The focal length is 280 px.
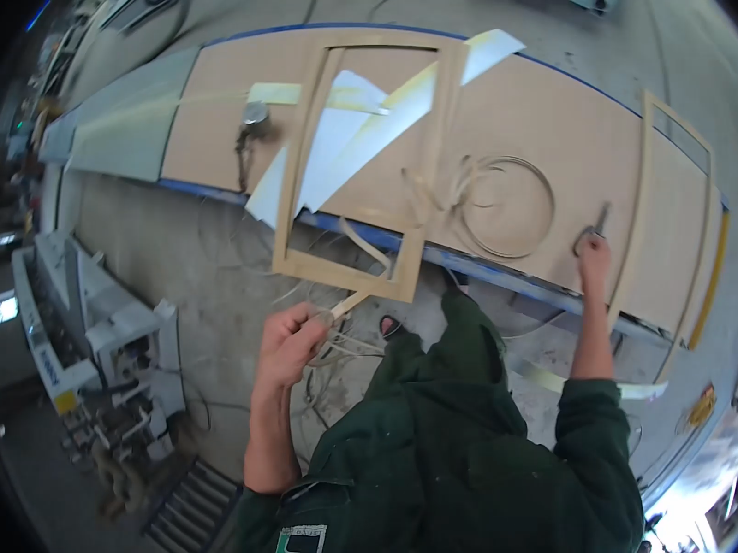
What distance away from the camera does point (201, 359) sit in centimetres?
183.6

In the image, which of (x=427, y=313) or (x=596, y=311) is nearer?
(x=596, y=311)

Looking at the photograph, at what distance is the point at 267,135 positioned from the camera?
2.491ft

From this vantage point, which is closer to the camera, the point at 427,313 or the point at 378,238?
the point at 378,238

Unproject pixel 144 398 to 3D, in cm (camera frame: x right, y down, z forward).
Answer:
(-169.1, 89.6, 146.1)

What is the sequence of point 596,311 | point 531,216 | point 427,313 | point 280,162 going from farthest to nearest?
point 427,313
point 280,162
point 531,216
point 596,311

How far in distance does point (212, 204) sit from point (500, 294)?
5.397 feet

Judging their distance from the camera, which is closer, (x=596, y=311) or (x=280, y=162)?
(x=596, y=311)

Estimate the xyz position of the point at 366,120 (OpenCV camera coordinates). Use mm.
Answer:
(-11, -420, 680)

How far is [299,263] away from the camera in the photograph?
2.604ft

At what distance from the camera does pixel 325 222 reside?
0.786m

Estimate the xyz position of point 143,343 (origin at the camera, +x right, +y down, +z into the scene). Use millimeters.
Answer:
(-1762, 505, 1633)

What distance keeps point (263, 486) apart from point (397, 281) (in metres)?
0.564

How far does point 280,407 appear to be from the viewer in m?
0.336

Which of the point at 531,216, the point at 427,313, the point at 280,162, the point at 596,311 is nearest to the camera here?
the point at 596,311

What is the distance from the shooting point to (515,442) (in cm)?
24.5

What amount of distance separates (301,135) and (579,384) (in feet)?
2.867

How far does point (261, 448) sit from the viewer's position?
0.318 metres

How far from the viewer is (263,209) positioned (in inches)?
31.15

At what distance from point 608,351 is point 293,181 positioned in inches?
33.07

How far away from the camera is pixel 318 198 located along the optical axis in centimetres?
75.6

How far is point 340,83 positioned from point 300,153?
237 millimetres

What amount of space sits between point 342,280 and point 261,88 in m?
0.666
